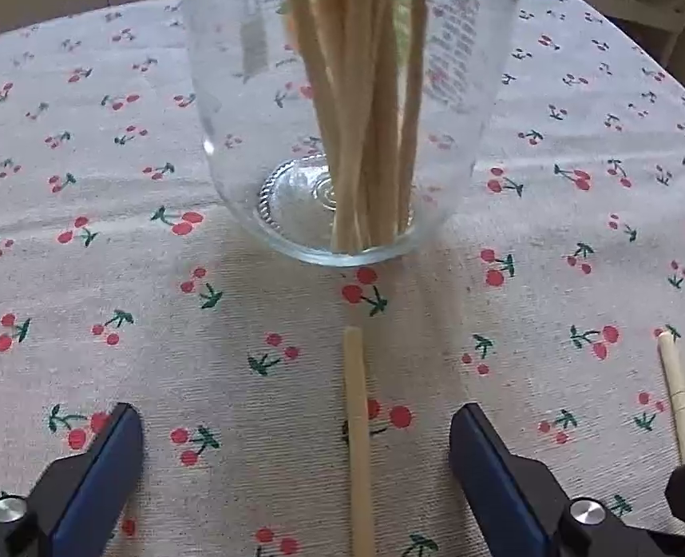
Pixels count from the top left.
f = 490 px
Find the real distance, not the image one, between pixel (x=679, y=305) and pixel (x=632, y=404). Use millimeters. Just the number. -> 52
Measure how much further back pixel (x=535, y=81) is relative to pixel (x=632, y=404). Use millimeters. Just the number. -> 101
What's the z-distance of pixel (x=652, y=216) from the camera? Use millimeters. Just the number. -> 180
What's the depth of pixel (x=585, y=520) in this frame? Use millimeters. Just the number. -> 70
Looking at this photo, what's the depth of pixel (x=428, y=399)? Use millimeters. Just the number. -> 130
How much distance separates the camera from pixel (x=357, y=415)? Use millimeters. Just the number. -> 124
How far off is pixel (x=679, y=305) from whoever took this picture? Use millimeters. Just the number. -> 154
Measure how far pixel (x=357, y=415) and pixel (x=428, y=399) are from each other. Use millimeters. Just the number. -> 21
